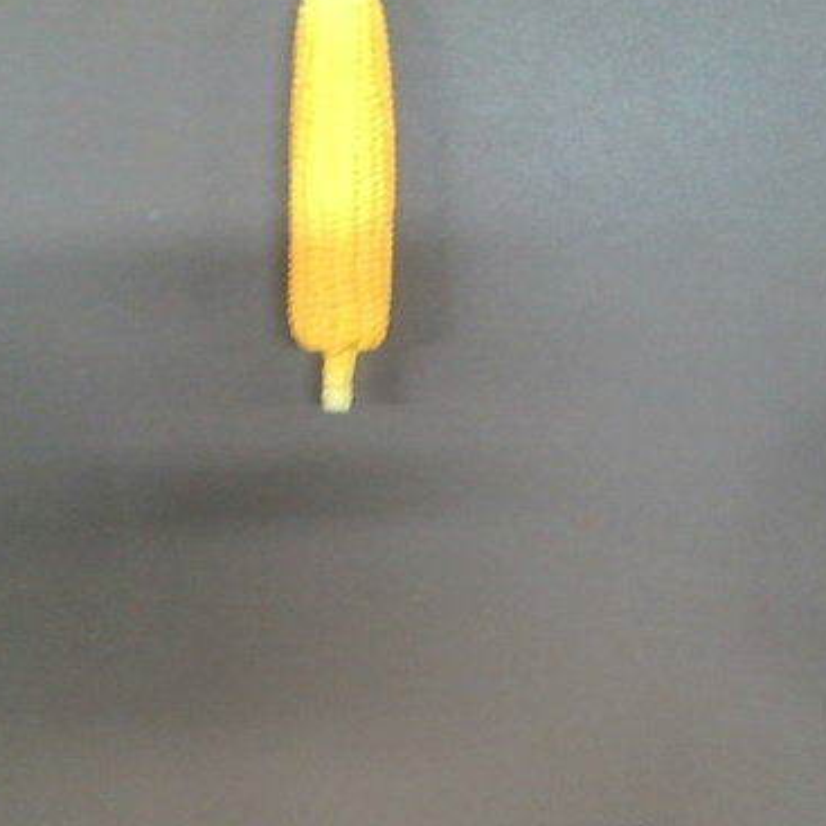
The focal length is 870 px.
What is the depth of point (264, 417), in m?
0.461
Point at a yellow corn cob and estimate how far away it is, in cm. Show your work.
Location: (343, 95)
Opposite edges: (291, 196), (394, 196)
Size in pixels = 394 - 291 = 103 px
True size ≈ 4.6 cm
Depth = focal length × true size / size in pixels = 870 × 4.6 / 103 = 38.9 cm
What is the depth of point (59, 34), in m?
0.397
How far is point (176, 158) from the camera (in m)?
0.415
